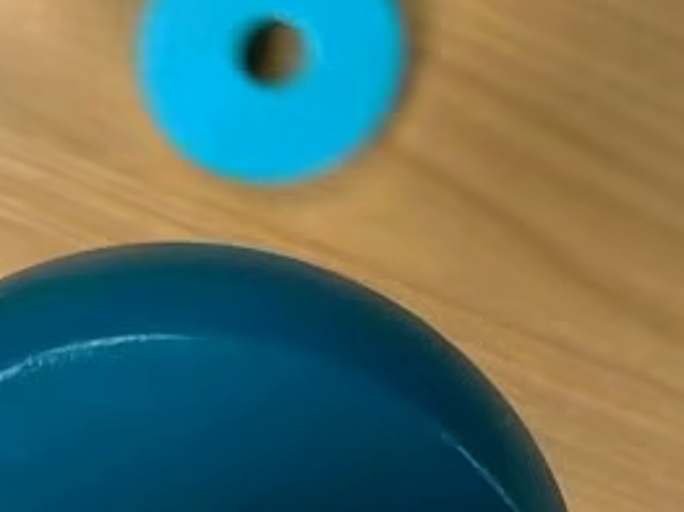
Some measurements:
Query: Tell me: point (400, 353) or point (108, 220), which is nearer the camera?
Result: point (400, 353)
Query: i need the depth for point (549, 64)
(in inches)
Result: 10.2
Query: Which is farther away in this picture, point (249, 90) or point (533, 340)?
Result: point (533, 340)
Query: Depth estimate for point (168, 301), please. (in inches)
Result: 2.8
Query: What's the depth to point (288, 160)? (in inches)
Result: 9.3
